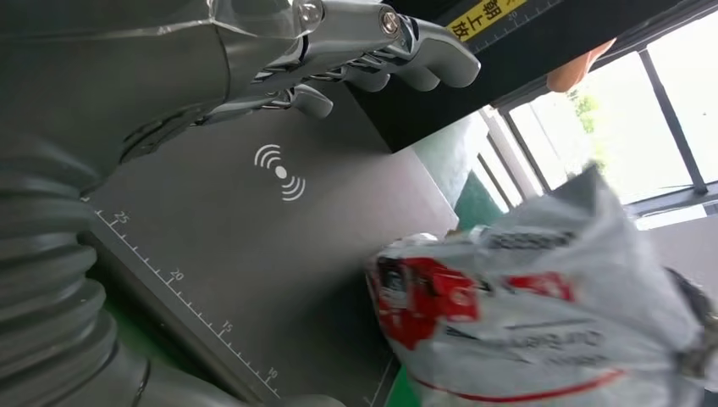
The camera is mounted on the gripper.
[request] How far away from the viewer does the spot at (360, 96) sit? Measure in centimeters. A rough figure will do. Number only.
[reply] 43
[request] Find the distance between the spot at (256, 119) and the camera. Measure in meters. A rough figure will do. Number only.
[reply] 0.31
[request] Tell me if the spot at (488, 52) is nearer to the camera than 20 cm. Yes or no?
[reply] no
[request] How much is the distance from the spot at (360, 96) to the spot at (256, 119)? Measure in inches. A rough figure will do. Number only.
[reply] 6
